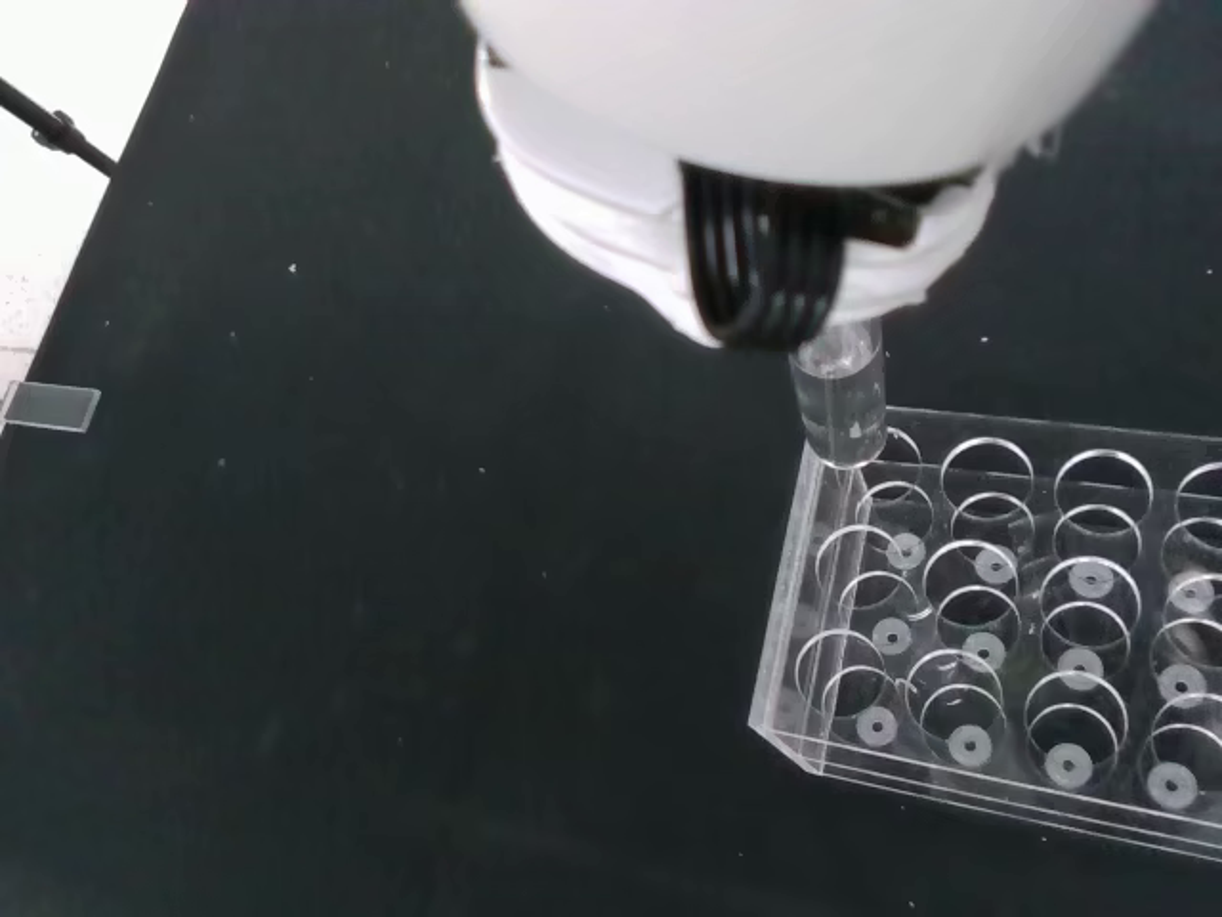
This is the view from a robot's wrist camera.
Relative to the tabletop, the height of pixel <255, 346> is 0.0 in.
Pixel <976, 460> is 1.5 in above the tabletop.
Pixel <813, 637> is 2.5 in above the tabletop.
